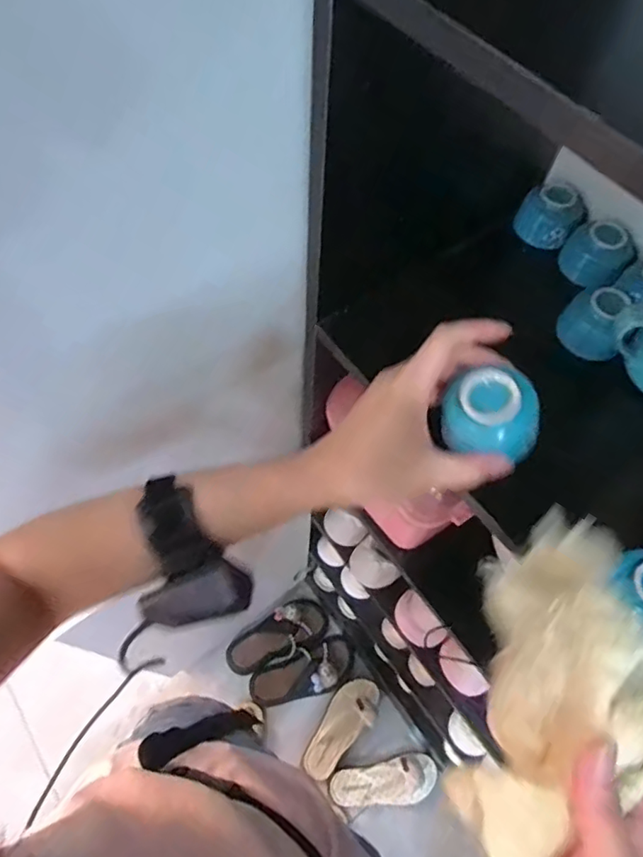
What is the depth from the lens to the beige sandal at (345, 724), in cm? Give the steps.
Edge pixels: (375, 683), (304, 771)
Real size across the view: about 27.1 cm
Size in pixels = sqrt((375 - 304)^2 + (771 - 683)^2) = 113 px
Focal length: about 550 px
Depth = focal length * real size / size in pixels = 550 * 27.1 / 113 = 131.9 cm
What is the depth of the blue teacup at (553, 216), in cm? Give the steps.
Edge pixels: (573, 187), (524, 243)
Real size across the view: about 7.8 cm
Size in pixels = sqrt((573 - 524)^2 + (243 - 187)^2) = 74 px
Depth = focal length * real size / size in pixels = 550 * 7.8 / 74 = 58.0 cm
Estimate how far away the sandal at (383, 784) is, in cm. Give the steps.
Edge pixels: (330, 796), (438, 770)
Real size across the view: about 26.0 cm
Size in pixels = sqrt((438 - 330)^2 + (796 - 770)^2) = 111 px
Depth = focal length * real size / size in pixels = 550 * 26.0 / 111 = 128.8 cm
